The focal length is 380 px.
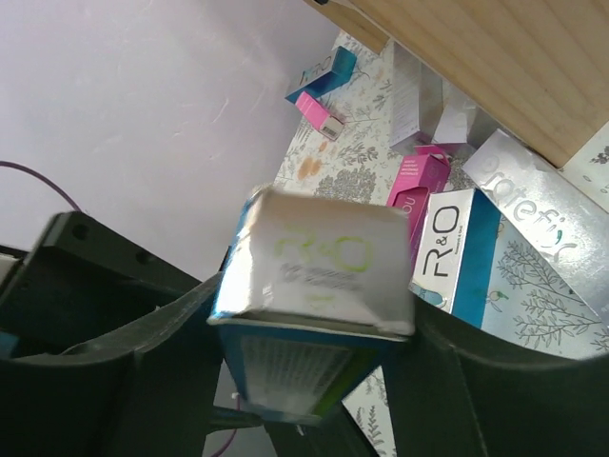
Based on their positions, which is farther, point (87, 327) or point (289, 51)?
point (289, 51)

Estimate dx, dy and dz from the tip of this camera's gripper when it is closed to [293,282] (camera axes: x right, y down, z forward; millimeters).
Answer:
(-1, -7, -56)

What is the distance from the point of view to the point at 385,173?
46.9cm

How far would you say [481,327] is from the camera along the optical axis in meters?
0.297

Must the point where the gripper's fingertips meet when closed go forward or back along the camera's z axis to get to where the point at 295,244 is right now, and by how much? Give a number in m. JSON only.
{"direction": "back", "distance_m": 0.051}

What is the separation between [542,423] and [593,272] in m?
0.208

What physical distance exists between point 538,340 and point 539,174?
11.6cm

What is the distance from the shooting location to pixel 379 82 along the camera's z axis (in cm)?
55.5

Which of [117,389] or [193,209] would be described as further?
[193,209]

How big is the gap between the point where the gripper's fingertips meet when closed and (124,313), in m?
0.120

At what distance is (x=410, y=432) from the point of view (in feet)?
0.332

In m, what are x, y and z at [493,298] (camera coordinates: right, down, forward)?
(0.150, 0.052, 0.297)

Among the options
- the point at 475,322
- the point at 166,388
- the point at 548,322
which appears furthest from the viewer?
the point at 475,322

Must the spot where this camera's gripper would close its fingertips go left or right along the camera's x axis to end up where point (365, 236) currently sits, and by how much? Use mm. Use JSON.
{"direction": "right", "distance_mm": 18}

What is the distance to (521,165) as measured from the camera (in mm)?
270

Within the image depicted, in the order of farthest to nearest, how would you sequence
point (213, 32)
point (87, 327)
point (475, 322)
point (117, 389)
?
point (213, 32)
point (475, 322)
point (87, 327)
point (117, 389)

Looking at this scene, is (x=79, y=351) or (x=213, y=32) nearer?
(x=79, y=351)

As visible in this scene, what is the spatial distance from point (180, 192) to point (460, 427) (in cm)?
78.0

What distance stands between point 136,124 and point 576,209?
71.5 cm

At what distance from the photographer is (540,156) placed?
0.268 m

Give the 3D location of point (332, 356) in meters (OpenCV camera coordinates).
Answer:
(0.008, 0.035, 0.105)

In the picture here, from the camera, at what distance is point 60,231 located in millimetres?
177

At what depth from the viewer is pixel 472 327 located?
0.290 ft

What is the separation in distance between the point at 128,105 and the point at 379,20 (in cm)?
63.7

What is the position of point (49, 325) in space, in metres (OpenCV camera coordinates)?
(-0.121, 0.044, 0.176)

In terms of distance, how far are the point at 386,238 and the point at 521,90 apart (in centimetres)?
20.2

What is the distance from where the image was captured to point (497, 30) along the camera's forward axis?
0.210m
